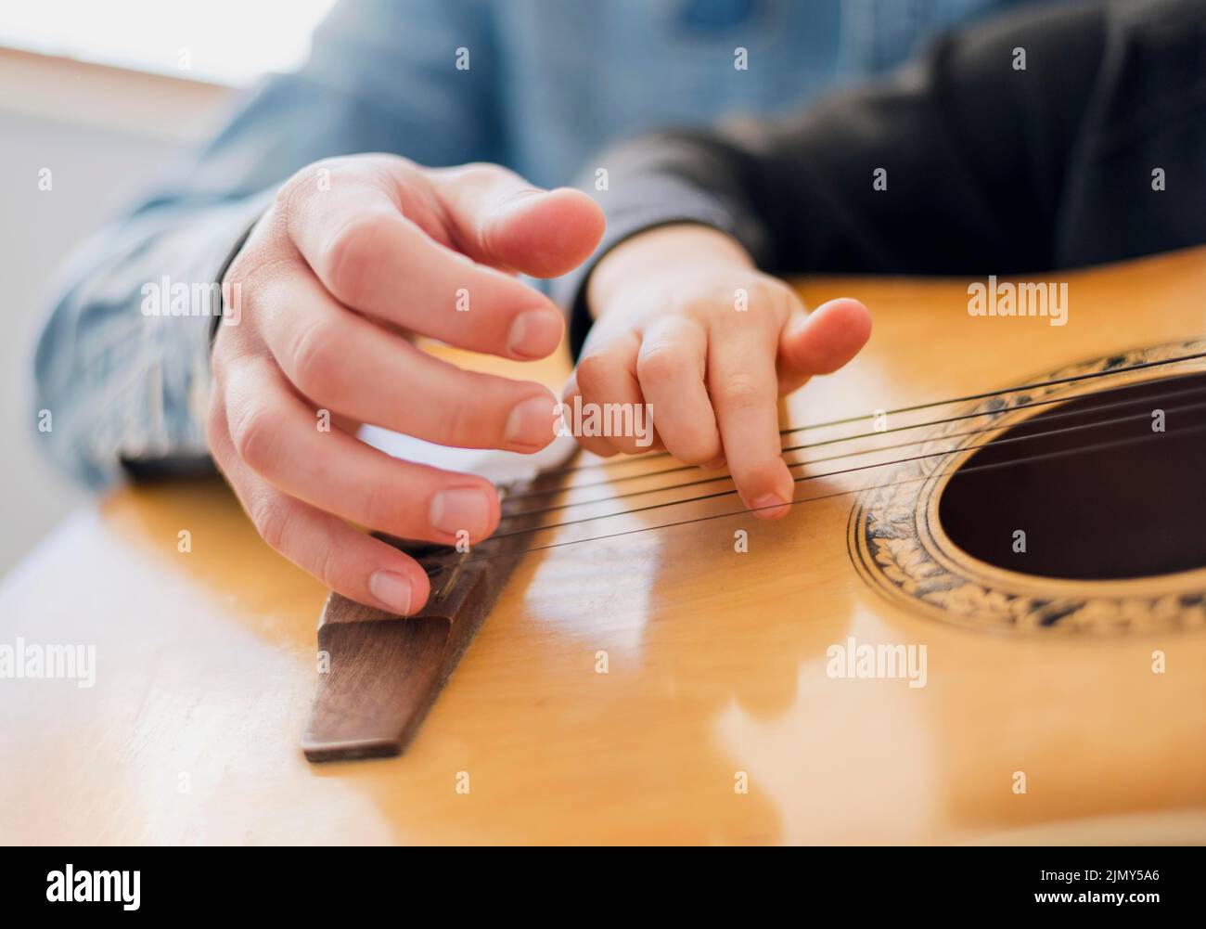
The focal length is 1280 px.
**If I'm looking through this camera, how far away is the guitar bridge?
1. 8 inches
2. 16 inches
3. 32 inches**
2. 16 inches

